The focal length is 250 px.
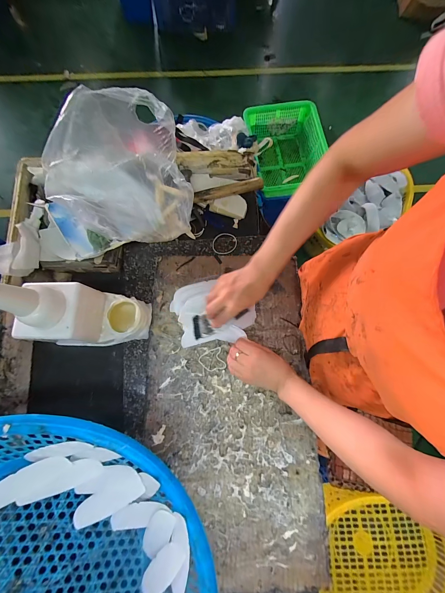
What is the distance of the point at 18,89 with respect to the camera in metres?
1.470

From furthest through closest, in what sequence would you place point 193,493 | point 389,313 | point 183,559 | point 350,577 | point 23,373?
point 350,577
point 23,373
point 193,493
point 183,559
point 389,313

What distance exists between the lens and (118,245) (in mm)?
538

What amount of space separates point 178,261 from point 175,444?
376 mm

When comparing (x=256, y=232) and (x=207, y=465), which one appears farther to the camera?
(x=256, y=232)

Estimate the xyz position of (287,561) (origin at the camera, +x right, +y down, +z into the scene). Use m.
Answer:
(0.113, 0.460, 0.431)

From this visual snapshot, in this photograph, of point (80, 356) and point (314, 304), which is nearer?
point (314, 304)

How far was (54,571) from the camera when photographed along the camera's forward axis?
38.2 cm

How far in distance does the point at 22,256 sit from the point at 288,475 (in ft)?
2.179

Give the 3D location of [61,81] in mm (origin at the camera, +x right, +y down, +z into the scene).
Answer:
(-985, -1319, 1522)

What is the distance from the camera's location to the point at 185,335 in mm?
521

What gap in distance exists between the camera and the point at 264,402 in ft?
1.624

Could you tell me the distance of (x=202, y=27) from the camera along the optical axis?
172.4cm

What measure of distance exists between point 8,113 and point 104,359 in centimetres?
170.0

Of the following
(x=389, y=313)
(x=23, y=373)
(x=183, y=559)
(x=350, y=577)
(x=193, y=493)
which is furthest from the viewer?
(x=350, y=577)

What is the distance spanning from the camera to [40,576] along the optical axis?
37.6 centimetres

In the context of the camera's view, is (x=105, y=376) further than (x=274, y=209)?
No

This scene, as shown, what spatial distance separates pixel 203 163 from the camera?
1.951 ft

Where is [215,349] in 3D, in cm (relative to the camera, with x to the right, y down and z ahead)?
(-1.6, 11.1, 51.8)

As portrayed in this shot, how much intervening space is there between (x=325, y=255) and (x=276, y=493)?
452 mm

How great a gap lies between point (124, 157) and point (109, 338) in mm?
365

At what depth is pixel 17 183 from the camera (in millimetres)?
536

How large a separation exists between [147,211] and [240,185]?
222mm
